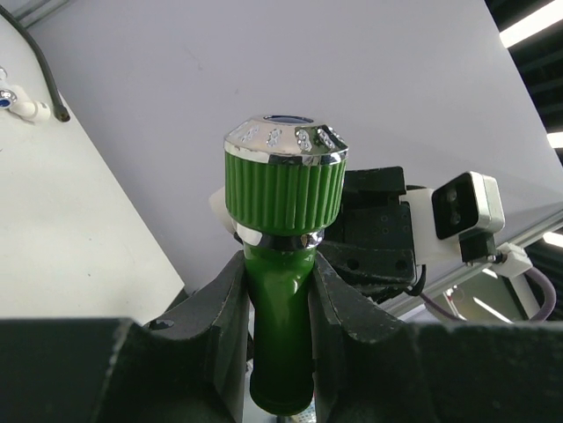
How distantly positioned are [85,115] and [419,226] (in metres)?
0.805

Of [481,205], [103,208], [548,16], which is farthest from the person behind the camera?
[548,16]

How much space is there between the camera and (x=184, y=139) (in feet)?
2.643

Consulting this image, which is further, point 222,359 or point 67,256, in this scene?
point 67,256

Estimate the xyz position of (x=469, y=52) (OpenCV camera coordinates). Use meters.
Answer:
(0.426, -0.376, 0.783)

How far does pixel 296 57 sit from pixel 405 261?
67.2cm

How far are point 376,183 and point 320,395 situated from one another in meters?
0.191

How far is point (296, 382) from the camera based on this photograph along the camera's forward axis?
0.115 meters

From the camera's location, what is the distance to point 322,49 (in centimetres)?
77.9

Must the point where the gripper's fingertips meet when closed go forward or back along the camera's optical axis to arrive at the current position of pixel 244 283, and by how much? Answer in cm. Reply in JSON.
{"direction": "back", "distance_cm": 3.8}

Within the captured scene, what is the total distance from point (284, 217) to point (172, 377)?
0.062m

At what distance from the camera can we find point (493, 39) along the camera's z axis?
779 mm

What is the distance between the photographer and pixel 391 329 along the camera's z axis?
70 millimetres

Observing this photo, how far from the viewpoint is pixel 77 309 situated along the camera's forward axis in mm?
457

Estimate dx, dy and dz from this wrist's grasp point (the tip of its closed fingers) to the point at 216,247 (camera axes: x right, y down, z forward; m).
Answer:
(-0.162, 0.057, 0.700)

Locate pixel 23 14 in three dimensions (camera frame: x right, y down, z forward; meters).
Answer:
(-0.563, -0.436, 0.740)

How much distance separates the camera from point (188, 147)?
809 mm

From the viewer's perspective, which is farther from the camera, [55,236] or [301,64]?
[301,64]

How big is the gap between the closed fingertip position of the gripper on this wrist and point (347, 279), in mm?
107

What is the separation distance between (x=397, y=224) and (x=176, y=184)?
66.2 centimetres

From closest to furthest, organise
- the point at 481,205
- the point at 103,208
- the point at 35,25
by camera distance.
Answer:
the point at 481,205
the point at 103,208
the point at 35,25

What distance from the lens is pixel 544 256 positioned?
2846 millimetres

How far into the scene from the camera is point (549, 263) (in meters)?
2.840

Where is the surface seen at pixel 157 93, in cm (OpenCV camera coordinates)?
(-28.9, -28.2, 78.8)

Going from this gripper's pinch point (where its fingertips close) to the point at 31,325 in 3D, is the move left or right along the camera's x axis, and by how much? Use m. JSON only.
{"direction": "left", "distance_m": 0.023}

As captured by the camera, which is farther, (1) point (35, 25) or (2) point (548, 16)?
(2) point (548, 16)

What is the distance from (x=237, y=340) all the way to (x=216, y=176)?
29.71 inches
